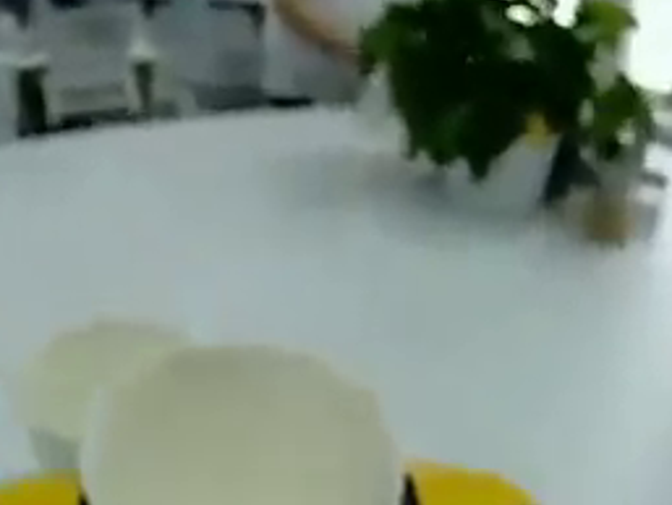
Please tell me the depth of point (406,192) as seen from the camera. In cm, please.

72.1 cm

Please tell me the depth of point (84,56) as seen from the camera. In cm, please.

241.2 cm

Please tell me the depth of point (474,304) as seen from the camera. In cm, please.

44.9 cm

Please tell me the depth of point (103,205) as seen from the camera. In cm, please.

55.7 cm

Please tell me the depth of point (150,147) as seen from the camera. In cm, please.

80.7 cm

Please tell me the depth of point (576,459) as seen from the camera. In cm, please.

28.4 cm

